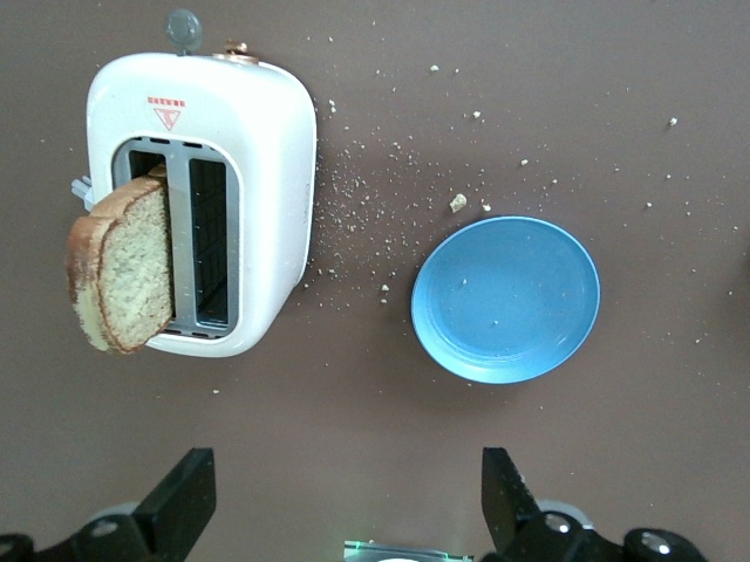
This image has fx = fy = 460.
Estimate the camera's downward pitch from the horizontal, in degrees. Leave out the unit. 67
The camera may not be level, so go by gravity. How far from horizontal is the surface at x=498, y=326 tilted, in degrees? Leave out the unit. 2
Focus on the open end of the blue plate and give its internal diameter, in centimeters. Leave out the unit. 18.5
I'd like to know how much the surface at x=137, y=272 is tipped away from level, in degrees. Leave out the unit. 86
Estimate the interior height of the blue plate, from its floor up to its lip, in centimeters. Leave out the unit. 1.8
